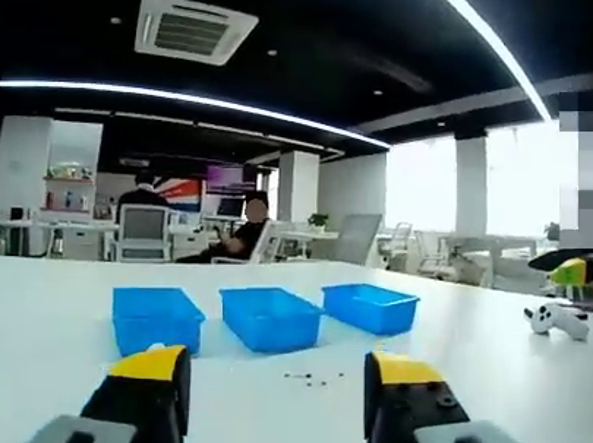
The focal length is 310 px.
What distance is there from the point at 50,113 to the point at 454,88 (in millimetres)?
5833

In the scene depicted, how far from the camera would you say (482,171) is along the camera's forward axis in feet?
13.51

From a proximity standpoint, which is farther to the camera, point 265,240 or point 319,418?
point 265,240

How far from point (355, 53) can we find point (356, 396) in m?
3.20

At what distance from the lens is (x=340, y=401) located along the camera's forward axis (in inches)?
11.30

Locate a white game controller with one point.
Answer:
[554,320]

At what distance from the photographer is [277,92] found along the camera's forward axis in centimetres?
377.6

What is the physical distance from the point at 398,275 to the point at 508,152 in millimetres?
4065

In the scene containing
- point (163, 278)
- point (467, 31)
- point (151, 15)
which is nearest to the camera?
point (163, 278)

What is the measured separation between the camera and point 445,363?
0.37 meters

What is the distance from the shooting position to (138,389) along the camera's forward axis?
74 mm

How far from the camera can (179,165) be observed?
499.3cm

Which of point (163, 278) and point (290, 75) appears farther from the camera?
point (290, 75)

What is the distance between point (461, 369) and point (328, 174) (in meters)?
5.82

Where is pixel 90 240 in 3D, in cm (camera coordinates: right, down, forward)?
(-202.5, 20.3, 256.7)

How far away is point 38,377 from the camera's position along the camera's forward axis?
214 mm

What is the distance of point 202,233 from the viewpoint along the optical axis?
3.10 metres

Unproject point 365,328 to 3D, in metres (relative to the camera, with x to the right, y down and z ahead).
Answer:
(0.123, 0.187, 0.514)
